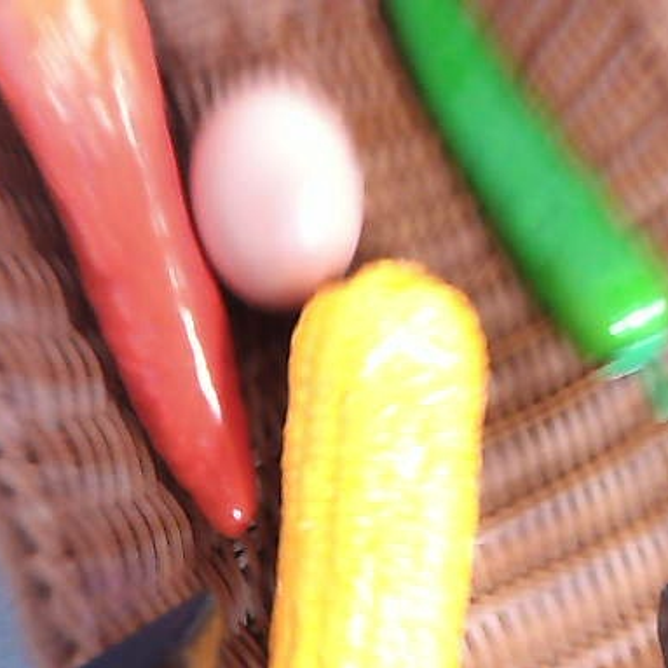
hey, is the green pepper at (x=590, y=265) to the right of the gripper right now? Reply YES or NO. YES
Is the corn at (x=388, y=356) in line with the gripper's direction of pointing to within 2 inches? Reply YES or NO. YES
